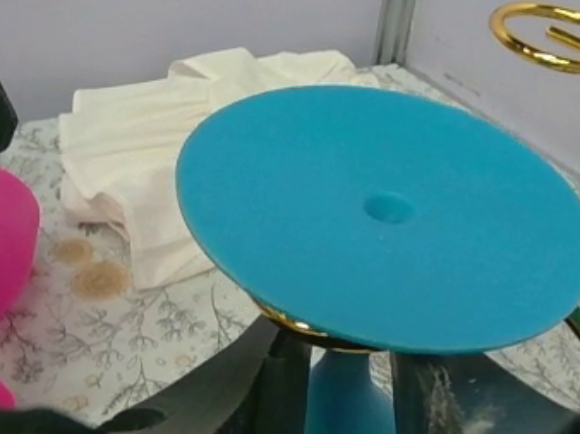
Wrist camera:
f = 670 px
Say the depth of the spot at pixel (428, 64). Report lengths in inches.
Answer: around 33.8 in
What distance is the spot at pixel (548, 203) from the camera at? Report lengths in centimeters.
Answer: around 11.9 cm
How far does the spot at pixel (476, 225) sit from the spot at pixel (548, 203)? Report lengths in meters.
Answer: around 0.017 m
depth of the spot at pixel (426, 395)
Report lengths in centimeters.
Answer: around 8.5 cm
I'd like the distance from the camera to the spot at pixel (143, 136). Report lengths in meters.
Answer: around 0.572 m
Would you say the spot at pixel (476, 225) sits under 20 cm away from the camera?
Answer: yes
